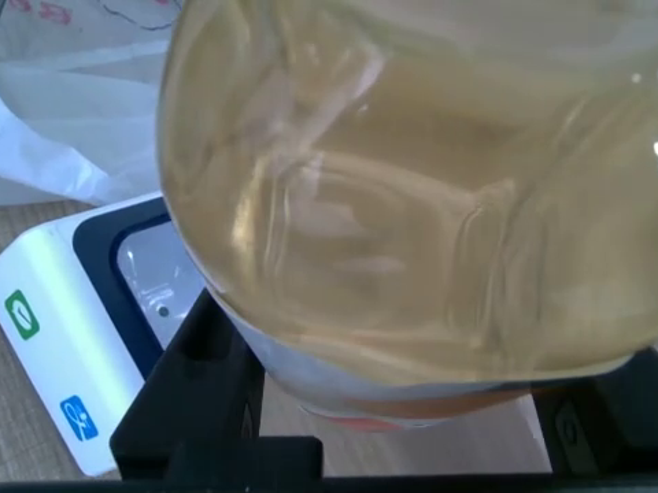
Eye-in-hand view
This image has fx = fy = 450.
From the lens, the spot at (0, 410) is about 18 cm away.
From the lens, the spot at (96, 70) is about 27 cm away.
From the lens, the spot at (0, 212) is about 20 cm away.
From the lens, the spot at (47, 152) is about 18 cm away.
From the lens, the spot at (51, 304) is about 16 cm away.
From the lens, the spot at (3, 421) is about 18 cm away.
